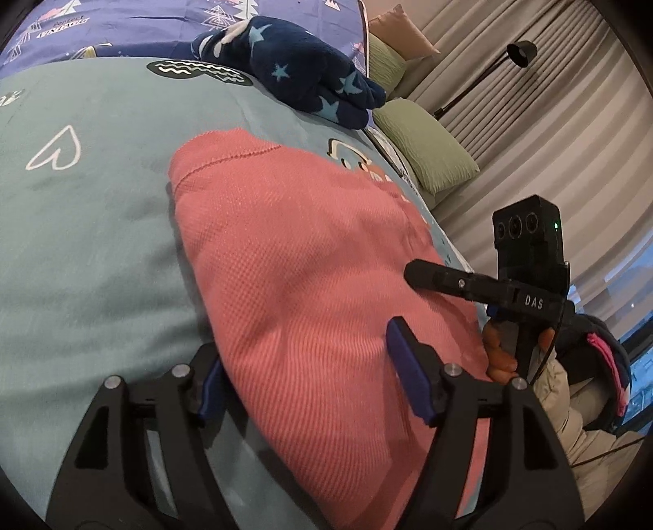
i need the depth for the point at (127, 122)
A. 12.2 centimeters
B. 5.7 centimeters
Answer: A
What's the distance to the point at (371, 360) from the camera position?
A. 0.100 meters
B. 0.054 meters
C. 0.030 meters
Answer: A
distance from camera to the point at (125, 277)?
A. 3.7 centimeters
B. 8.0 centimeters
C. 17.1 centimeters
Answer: B
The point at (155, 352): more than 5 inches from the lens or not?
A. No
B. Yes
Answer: A
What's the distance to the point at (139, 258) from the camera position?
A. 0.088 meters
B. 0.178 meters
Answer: A
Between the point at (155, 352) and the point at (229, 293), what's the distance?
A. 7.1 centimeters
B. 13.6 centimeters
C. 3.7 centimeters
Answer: C
